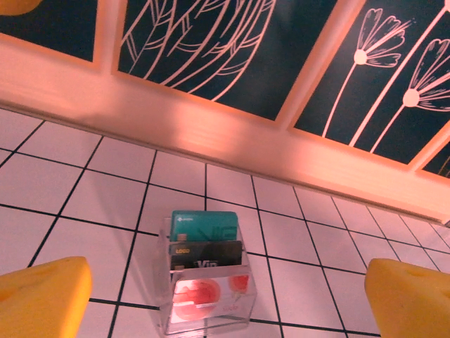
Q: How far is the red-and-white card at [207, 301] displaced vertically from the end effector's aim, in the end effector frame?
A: A correction of 0.188 metres down.
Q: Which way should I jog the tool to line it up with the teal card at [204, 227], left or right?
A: For the teal card at [204, 227], it's left.
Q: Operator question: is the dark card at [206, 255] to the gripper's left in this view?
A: yes
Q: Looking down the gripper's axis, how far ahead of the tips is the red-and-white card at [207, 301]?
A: 0.136 metres more.
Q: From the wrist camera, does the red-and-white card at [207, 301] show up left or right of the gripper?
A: Pretty sure it's left.
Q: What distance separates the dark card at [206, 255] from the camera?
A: It's about 0.326 metres away.
